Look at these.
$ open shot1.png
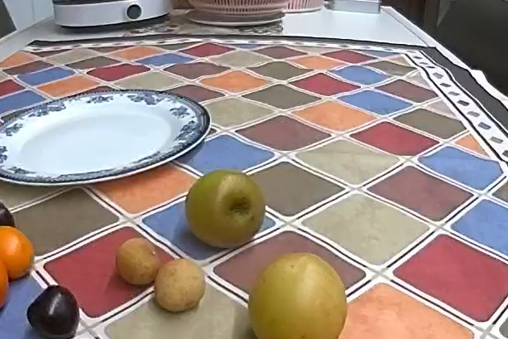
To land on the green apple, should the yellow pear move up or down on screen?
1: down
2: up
2
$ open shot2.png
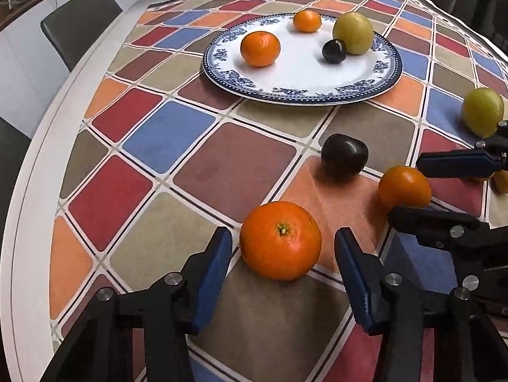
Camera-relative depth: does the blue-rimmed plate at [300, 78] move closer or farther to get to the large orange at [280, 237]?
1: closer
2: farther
1
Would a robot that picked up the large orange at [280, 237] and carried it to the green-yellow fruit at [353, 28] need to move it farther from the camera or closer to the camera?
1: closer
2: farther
2
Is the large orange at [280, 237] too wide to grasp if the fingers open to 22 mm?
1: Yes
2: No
1
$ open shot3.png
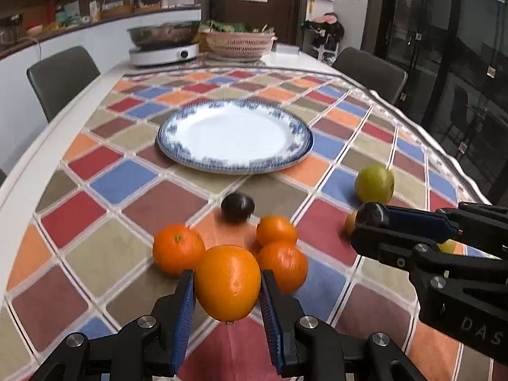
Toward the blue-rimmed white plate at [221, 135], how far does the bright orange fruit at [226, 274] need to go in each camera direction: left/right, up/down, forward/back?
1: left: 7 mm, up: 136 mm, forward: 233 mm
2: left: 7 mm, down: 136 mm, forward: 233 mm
1
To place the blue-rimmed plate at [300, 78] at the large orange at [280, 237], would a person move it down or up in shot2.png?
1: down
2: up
1
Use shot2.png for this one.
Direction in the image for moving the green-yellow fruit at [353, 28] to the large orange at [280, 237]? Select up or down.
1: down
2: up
1
